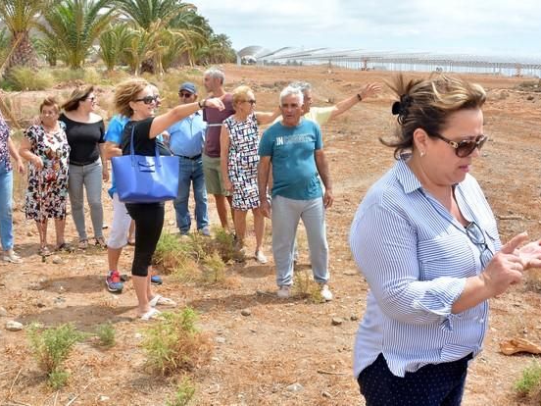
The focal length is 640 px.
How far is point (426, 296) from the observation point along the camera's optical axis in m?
1.79

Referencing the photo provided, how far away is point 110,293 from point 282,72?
50391 millimetres

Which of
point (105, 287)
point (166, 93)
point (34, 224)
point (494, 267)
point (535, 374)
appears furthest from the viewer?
point (166, 93)

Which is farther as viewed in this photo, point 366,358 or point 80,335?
point 80,335

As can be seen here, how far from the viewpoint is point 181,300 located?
5.18 metres

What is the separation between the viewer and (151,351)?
12.4ft

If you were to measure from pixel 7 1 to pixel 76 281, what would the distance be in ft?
47.6

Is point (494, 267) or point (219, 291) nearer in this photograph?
point (494, 267)

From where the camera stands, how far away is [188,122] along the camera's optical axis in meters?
6.60

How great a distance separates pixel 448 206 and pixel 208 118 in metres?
4.79

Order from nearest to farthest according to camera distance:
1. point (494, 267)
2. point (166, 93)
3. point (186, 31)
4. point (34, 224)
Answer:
point (494, 267) < point (34, 224) < point (166, 93) < point (186, 31)

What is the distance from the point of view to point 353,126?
53.8 ft

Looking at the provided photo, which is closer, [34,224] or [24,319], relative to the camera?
[24,319]

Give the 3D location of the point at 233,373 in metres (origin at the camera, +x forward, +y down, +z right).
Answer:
(3.91, 1.03, -0.22)

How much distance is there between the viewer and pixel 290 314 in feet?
16.3

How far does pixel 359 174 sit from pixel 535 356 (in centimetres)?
655

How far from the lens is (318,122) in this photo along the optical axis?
5833 millimetres

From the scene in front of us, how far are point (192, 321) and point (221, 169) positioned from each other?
2392mm

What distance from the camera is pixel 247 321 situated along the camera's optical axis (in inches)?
190

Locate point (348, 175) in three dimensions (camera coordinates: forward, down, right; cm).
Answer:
(1069, -46, 129)

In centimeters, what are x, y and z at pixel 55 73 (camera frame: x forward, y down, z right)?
(2261, -453, -750)

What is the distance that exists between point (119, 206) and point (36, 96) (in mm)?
13169

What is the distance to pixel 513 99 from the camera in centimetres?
2620
